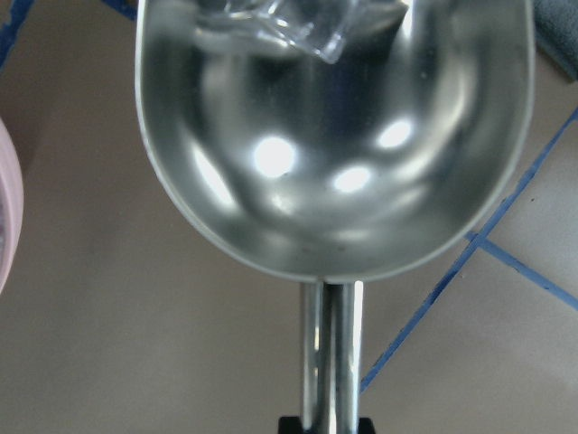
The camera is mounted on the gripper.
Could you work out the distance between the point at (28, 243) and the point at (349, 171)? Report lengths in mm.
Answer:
About 273 millimeters.
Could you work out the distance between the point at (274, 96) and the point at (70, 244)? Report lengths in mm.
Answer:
About 240 millimeters.
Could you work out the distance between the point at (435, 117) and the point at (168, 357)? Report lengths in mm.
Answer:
About 318 millimeters.
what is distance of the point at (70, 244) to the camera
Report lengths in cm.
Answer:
About 31.2 centimeters.
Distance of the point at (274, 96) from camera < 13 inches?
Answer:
Yes.
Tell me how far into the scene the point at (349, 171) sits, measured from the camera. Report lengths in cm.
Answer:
About 13.6 centimeters.
